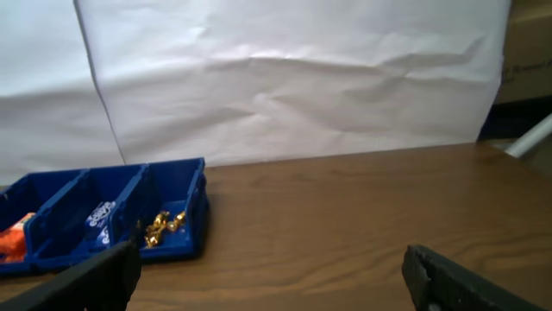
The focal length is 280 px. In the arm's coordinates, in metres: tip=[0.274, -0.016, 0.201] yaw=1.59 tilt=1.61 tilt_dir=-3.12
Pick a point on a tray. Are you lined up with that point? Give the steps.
Tray: at (186, 242)
Spot straight below the gripper: below the image
Gap right in the image ≈ -0.129 m
Gap up in the image ≈ 0.198 m
Image right, in the arm's axes = (cos(yaw), sin(yaw)) = (cos(1.59), sin(1.59)) = (-0.019, 1.000)
Image up, in the arm's axes = (-sin(yaw), cos(yaw)) = (-1.000, -0.019)
Move = gap right × image right + gap up × image up = -0.129 × (-0.019, 1.000) + 0.198 × (-1.000, -0.019) = (-0.196, -0.133) m
Goal = tip + move = (0.274, -0.016) + (-0.196, -0.133) = (0.078, -0.149) m
Length of the move = √((-0.196)² + (-0.133)²) = 0.237 m
Lined up (within 0.02 m)? 0.237 ≥ 0.02, so no
